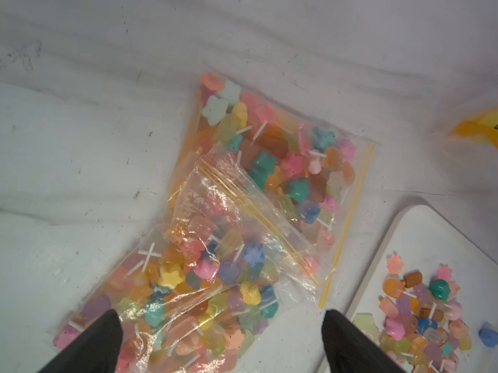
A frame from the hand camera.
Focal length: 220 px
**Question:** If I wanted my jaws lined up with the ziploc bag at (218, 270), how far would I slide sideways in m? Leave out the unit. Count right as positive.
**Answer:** -0.007

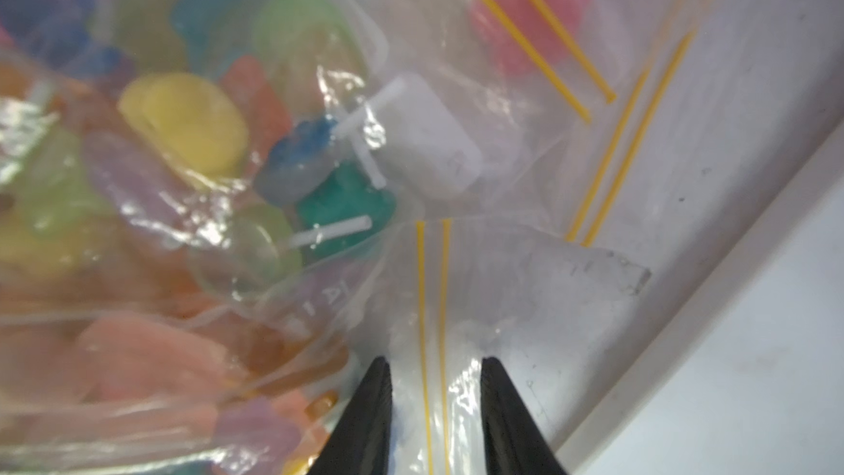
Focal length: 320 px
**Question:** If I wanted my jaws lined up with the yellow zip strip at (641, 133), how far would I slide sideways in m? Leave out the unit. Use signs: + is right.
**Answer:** 0.050

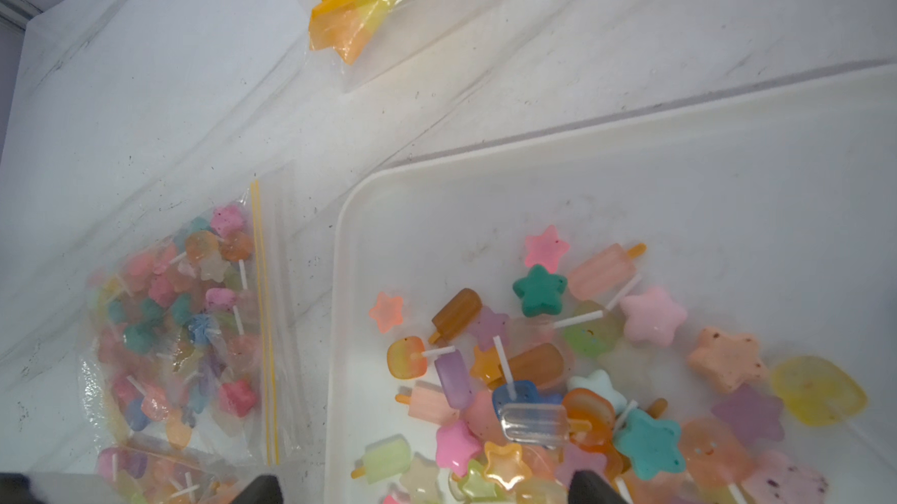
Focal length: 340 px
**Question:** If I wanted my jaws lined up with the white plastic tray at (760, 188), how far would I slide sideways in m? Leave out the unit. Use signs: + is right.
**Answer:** 0.141

